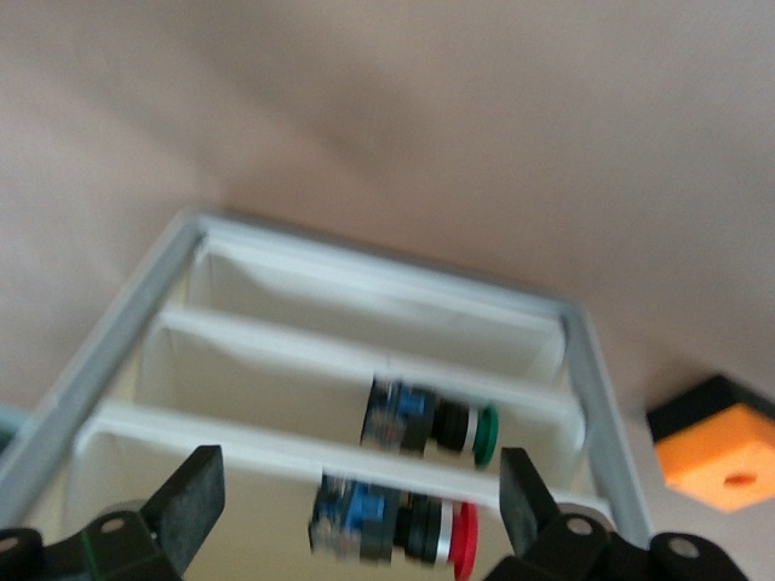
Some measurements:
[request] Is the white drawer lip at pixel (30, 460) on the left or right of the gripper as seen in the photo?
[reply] With the gripper as reference, the white drawer lip at pixel (30, 460) sits to the left.
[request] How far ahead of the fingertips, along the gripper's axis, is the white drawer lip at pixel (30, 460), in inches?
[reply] Along the gripper's pointing direction, the white drawer lip at pixel (30, 460) lies ahead of the fingertips by 0.7 inches.
